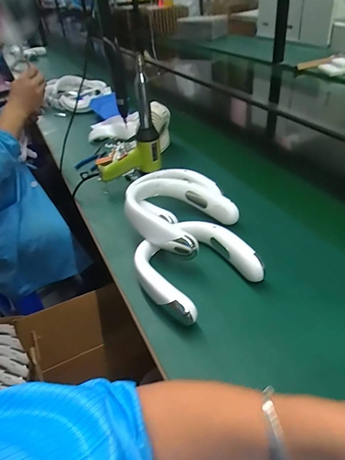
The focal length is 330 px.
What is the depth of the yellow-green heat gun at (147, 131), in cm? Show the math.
Opposite edges: (136, 55), (159, 169)
Real size ≈ 28.3 cm
Size in pixels = √((159 - 136)² + (169 - 55)²) = 116 px
Depth = focal length × real size / size in pixels = 330 × 28.3 / 116 = 80.5 cm
